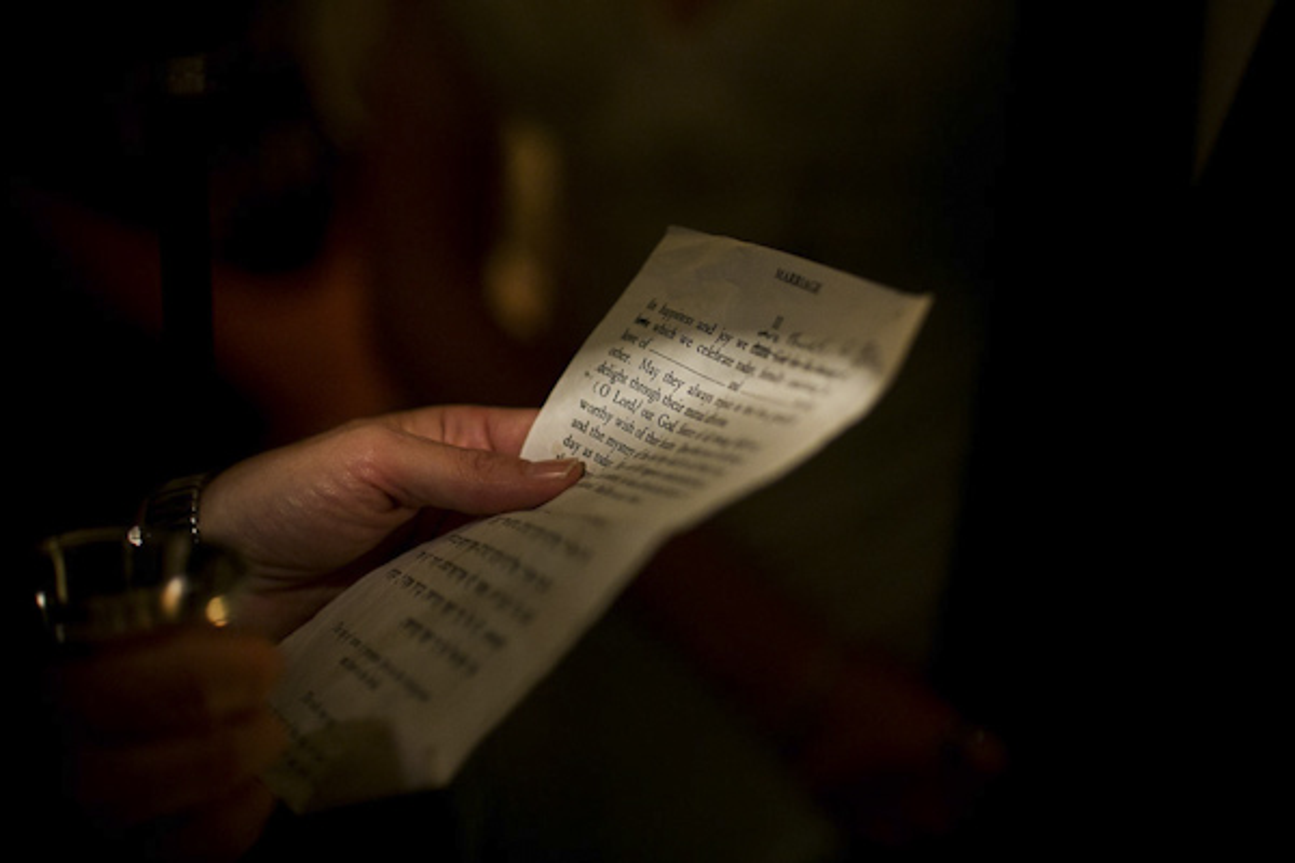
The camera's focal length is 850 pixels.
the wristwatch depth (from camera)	34 cm
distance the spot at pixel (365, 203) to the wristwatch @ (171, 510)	23 cm
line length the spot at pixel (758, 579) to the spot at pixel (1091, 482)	18 cm
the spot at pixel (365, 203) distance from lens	50 cm
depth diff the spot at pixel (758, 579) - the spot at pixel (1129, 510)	11 cm
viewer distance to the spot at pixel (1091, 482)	39 cm
